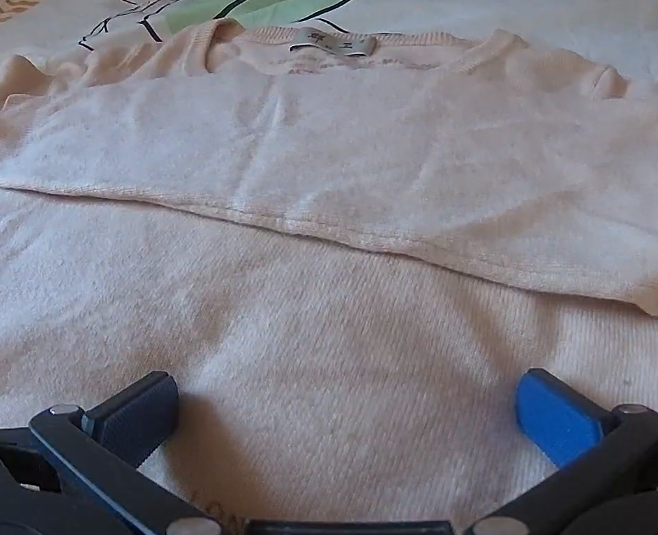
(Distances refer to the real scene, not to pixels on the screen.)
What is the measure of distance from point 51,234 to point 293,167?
101mm

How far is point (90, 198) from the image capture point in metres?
0.204

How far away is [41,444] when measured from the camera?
74mm

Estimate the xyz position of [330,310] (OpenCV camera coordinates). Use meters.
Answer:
(0.000, 0.012, 0.146)

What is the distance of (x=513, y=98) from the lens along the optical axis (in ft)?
0.702

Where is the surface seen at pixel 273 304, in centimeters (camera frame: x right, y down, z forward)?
(-1.6, 1.1, 14.9)

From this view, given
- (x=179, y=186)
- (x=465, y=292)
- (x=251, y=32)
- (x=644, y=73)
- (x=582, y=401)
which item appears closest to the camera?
(x=582, y=401)

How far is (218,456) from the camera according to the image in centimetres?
11.5

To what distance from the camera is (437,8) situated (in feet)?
1.072

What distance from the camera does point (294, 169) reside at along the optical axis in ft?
0.624

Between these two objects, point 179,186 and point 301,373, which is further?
point 179,186

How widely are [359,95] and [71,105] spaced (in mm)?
174

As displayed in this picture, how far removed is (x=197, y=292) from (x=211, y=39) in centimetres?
23.2

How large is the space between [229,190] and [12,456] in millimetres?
126

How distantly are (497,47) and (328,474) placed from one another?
0.238 m

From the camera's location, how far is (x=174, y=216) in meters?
0.185

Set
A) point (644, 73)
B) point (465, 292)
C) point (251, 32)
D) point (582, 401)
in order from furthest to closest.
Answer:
point (251, 32) > point (644, 73) > point (465, 292) > point (582, 401)

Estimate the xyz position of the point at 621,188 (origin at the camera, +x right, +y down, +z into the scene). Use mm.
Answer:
(104, -28, 163)

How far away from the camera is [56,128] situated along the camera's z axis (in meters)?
0.253

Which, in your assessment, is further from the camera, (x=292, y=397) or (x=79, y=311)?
(x=79, y=311)

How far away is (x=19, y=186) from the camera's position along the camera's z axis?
218 mm

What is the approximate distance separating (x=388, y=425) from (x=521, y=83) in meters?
0.185

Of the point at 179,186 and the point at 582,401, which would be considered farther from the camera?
the point at 179,186
